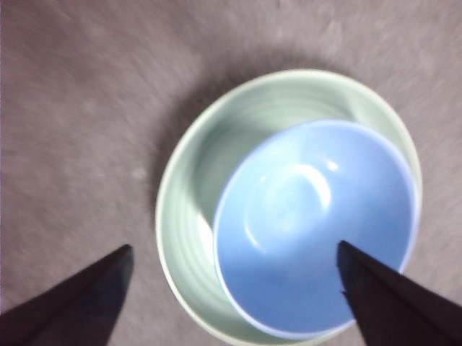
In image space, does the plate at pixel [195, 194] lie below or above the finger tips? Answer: The plate at pixel [195, 194] appears above the finger tips in the picture.
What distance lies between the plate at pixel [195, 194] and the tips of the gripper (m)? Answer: The fingertips are 0.118 m from the plate at pixel [195, 194].
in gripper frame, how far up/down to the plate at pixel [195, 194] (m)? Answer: In the gripper's own frame, the vertical correction needed to align with the plate at pixel [195, 194] is 0.027 m down.
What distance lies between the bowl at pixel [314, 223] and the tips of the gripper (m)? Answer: The fingertips are 0.146 m from the bowl at pixel [314, 223].
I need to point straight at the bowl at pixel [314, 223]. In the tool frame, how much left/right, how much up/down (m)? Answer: To center the bowl at pixel [314, 223] on the tool axis, the gripper moves 0.060 m right and 0.056 m down.
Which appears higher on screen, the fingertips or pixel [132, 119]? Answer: Pixel [132, 119] is higher in the picture.
